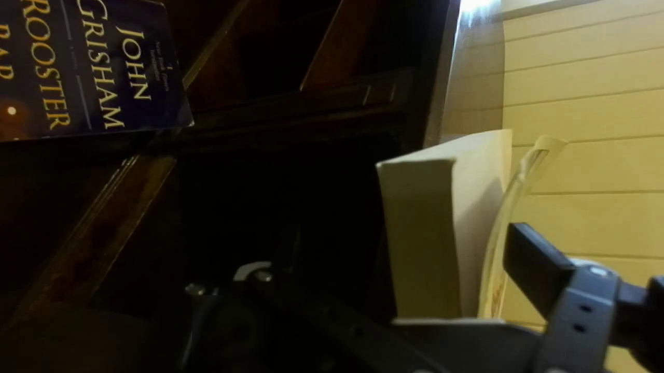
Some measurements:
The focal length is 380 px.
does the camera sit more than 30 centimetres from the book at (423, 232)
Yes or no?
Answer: no
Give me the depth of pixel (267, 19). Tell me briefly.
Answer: Depth: 48 centimetres.
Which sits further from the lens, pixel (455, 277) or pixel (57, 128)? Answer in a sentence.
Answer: Pixel (57, 128) is deeper.
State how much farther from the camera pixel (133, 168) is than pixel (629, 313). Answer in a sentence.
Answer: That's about 21 centimetres.
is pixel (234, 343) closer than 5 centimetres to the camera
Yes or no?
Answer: no
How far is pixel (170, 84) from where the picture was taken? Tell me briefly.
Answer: 32 centimetres or so.
